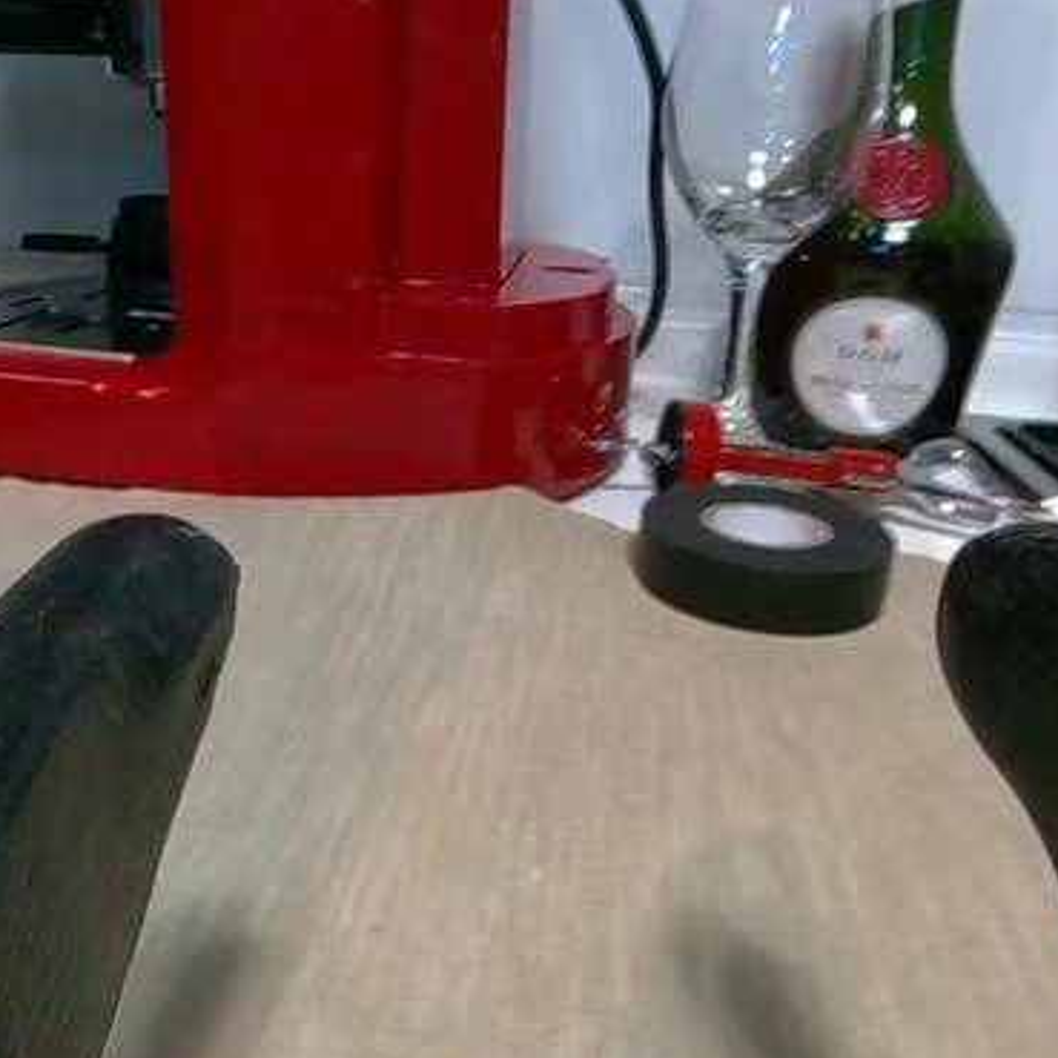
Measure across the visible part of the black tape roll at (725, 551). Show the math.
Physical size ≈ 6.6 cm
Edge pixels: (635, 538), (890, 577)
Size in the image = √((890 − 635)² + (577 − 538)²) = 258 px
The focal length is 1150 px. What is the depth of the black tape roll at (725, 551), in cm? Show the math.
Distance = focal length × physical size / size in the image = 1150 × 6.6 / 258 = 29.4 cm
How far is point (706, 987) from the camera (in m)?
0.167
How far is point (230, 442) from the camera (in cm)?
35.5
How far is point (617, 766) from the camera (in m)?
0.220
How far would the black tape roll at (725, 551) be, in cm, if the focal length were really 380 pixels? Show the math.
Distance = focal length × physical size / size in the image = 380 × 6.6 / 258 = 9.7 cm
